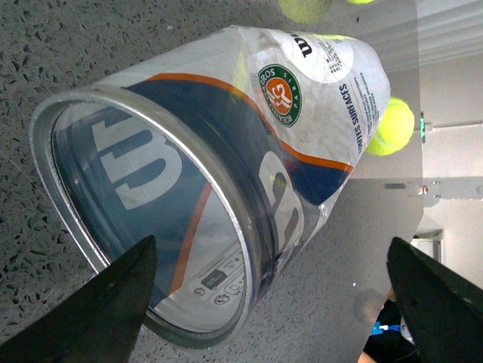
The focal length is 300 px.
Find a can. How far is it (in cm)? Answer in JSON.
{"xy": [219, 147], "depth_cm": 7.2}
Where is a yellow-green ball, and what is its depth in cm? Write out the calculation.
Location: (393, 135)
Edge pixels: (382, 155), (407, 105)
Span in the image = √((407 - 382)² + (155 - 105)²) = 56 px
True span ≈ 6.0 cm
Distance from the camera = focal length · true span / span in the image = 300 · 6.0 / 56 = 32.1 cm
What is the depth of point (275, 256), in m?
0.083
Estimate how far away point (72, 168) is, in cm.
10.6
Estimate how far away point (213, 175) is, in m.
0.065
